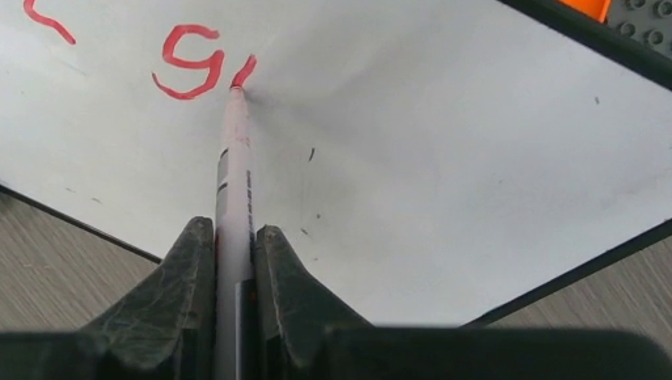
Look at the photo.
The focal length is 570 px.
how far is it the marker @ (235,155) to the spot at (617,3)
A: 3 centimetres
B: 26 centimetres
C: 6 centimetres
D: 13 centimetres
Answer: B
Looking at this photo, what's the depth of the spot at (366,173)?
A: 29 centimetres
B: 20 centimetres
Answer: B
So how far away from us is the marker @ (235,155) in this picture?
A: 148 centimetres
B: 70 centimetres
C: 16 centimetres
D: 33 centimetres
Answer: C
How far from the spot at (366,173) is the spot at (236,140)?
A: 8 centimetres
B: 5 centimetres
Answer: B
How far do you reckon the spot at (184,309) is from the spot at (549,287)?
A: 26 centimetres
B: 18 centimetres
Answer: B
